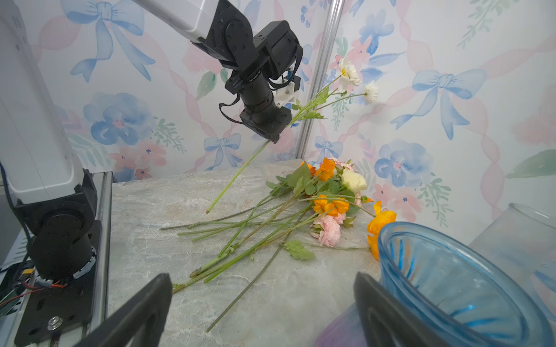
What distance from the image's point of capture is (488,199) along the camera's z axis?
0.457 m

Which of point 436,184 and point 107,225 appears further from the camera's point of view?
point 436,184

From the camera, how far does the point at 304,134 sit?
2.914ft

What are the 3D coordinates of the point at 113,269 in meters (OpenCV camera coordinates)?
(-0.251, 0.153, 0.329)

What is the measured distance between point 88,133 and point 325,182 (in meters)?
0.637

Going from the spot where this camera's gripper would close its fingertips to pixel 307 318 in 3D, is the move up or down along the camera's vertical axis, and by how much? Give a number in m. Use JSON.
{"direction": "down", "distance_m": 0.170}

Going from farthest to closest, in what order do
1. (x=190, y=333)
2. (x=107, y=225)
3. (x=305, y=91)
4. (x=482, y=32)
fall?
(x=305, y=91)
(x=482, y=32)
(x=107, y=225)
(x=190, y=333)

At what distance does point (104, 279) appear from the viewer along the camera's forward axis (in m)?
0.315

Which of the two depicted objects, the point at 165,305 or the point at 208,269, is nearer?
the point at 165,305

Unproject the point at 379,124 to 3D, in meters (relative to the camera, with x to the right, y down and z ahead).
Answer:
(0.384, -0.150, 0.639)

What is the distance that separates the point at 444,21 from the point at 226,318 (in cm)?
78.6

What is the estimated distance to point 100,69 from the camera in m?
0.461

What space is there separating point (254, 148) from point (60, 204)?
609 millimetres

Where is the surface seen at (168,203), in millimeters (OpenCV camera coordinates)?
(-238, 71, 495)

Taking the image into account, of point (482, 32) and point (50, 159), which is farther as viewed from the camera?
point (482, 32)

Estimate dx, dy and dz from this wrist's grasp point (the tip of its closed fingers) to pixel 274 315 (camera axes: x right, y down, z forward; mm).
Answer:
(19, 162, 215)

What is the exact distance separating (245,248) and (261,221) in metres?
0.093

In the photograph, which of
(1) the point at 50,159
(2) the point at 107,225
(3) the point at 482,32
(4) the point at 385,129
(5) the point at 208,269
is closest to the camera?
(1) the point at 50,159

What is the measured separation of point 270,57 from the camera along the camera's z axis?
1.041ft

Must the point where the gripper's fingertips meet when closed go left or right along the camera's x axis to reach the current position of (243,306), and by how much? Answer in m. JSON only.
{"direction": "left", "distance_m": 0.030}

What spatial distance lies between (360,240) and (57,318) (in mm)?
572

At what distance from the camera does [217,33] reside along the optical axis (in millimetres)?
254

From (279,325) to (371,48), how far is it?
76.8 cm

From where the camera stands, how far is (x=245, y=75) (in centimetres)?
31.7

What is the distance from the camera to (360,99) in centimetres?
68.5

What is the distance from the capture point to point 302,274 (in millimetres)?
383

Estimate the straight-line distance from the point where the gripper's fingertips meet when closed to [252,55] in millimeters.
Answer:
286
